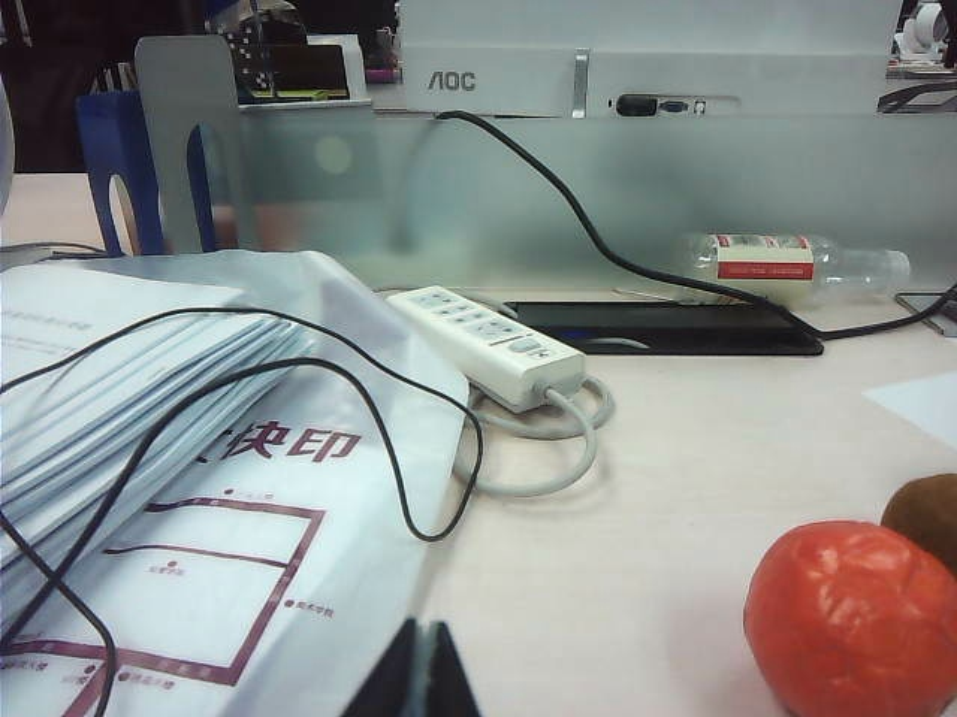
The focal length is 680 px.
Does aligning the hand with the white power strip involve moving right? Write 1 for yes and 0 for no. 1
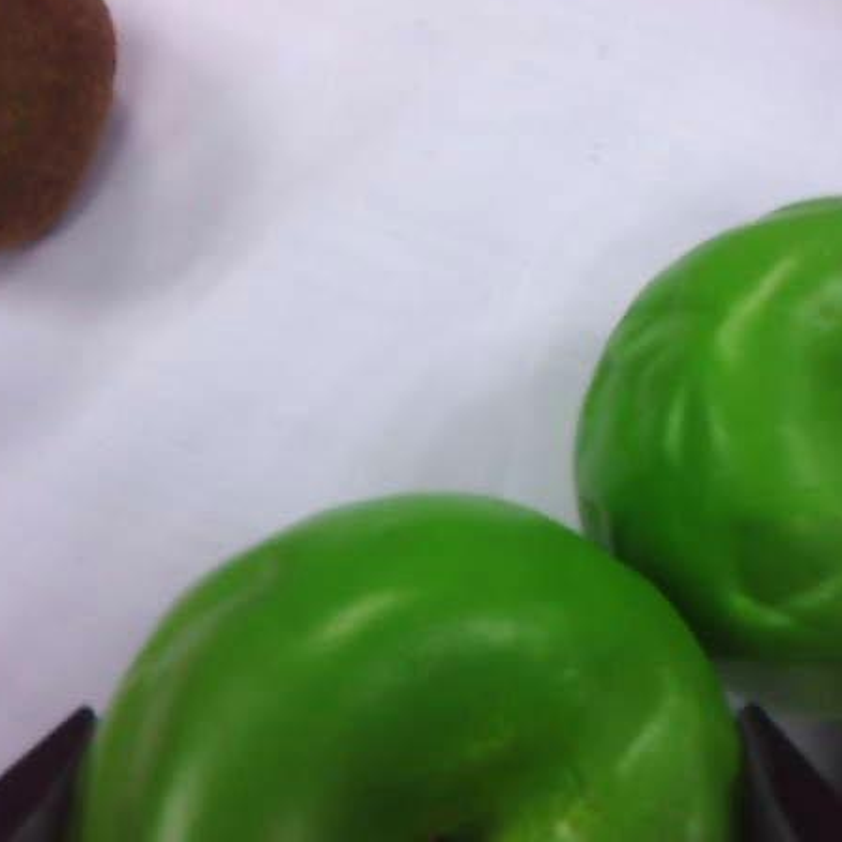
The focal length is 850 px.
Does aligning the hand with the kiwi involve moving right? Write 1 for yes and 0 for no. 0
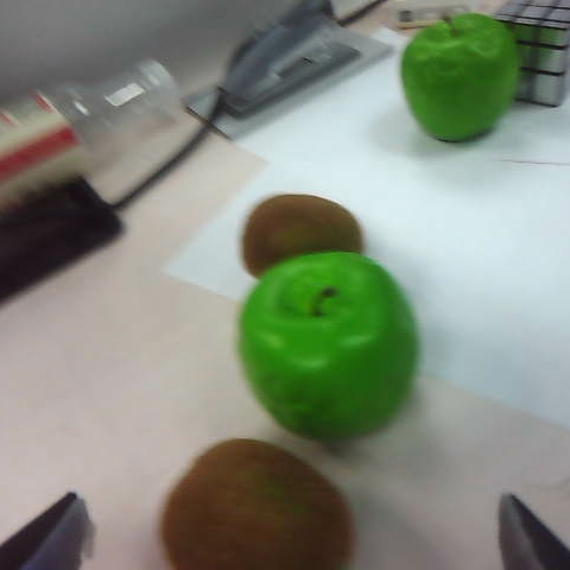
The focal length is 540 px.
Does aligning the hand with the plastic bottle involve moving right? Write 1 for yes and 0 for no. 0
